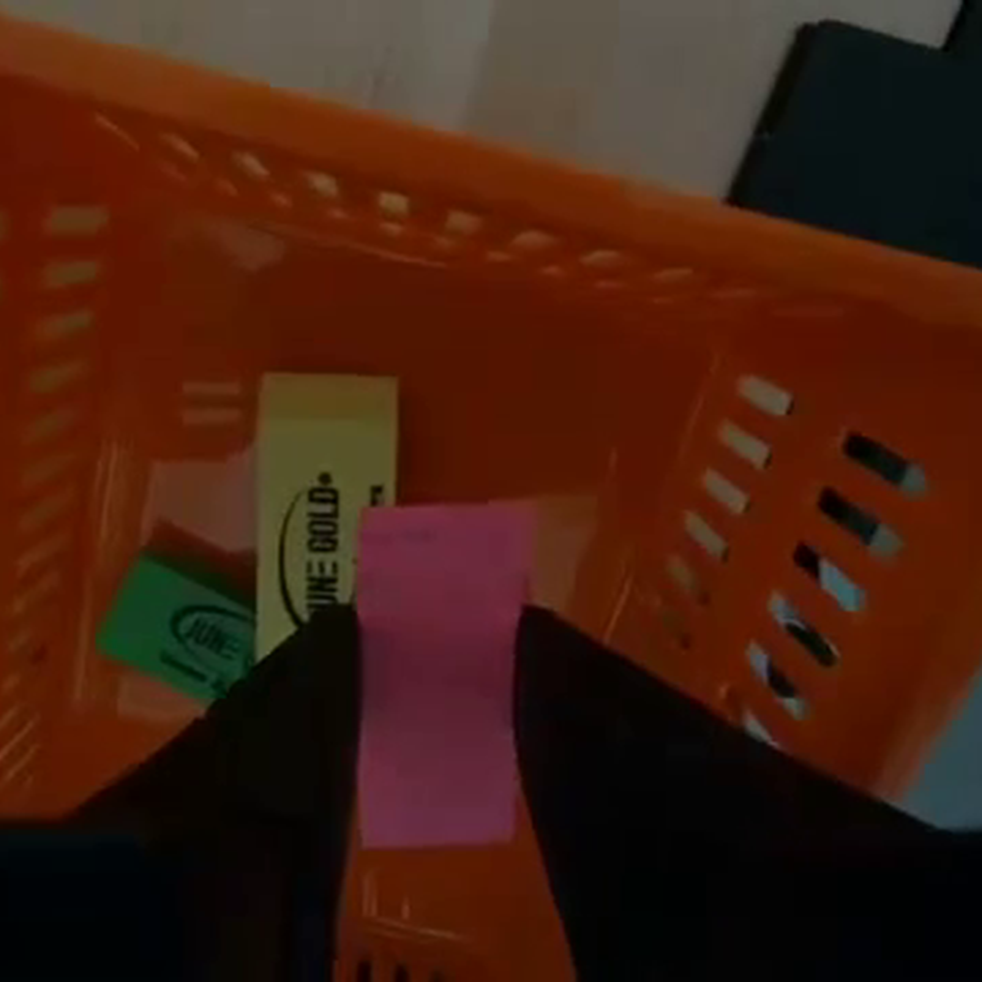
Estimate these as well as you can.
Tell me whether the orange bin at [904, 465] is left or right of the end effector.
right
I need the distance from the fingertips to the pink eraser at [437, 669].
about 0.1 inches
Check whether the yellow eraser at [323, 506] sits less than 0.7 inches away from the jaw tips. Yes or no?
no
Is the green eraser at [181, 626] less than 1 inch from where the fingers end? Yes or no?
no
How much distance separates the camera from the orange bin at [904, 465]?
about 3.7 inches
